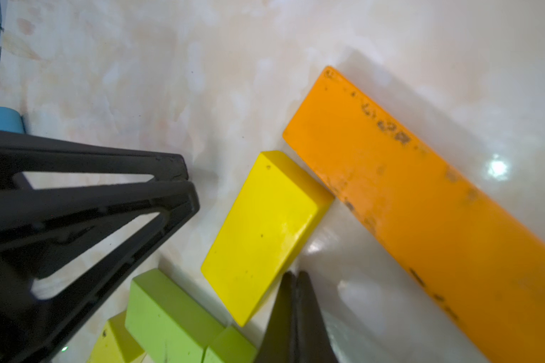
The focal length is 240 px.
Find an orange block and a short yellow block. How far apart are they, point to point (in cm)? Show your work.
Orange block: pixel (526, 307), depth ≈ 5.4 cm
Short yellow block: pixel (282, 202), depth ≈ 8.3 cm
Difference across the image ≈ 6.0 cm
Depth difference = 8.3 - 5.4 = 2.9 cm
Distance = √(difference across the image² + depth difference²) = √(6.0² + 2.9²) = 6.7 cm
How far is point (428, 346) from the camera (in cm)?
7.6
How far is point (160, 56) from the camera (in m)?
0.139
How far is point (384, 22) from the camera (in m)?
0.082
